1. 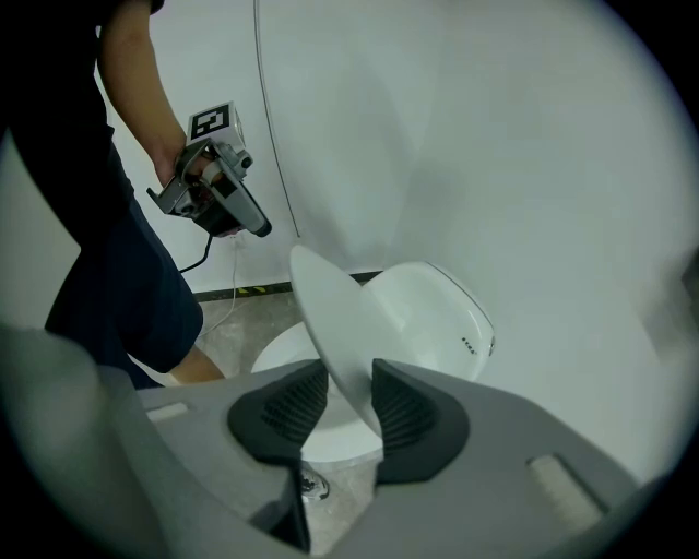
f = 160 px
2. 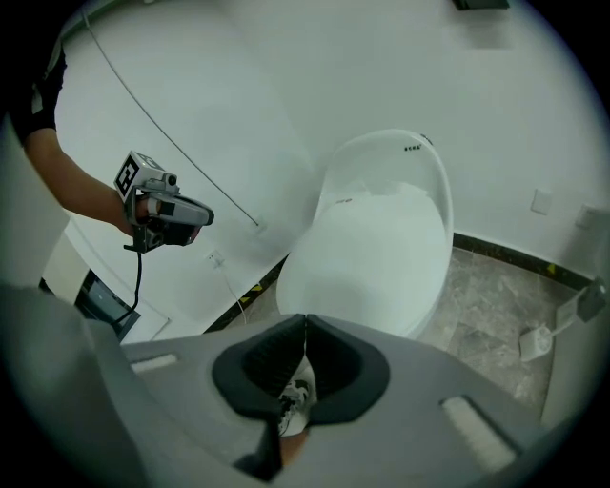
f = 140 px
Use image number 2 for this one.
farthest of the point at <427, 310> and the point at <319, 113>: The point at <319, 113>
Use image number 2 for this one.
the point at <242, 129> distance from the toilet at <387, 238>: 965 mm
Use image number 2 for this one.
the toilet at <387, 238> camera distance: 284 mm
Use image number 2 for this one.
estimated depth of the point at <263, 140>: 779 mm
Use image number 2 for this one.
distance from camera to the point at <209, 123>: 574 mm
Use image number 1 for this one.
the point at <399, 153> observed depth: 686 mm
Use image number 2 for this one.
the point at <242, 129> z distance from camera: 688 mm
